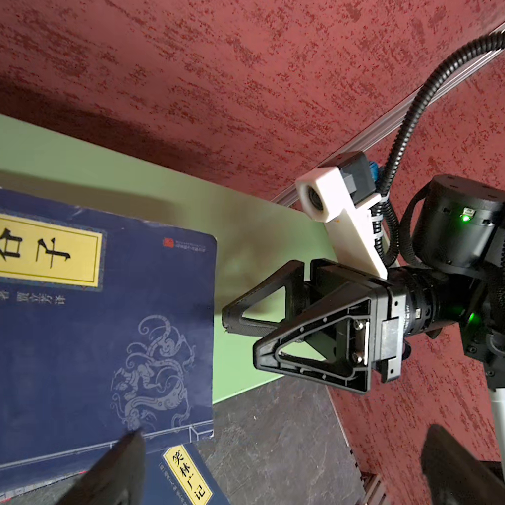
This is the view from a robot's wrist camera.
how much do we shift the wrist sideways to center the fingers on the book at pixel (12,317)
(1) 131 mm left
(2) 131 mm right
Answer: 1
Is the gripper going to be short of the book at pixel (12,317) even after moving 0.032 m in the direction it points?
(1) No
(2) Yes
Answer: 2
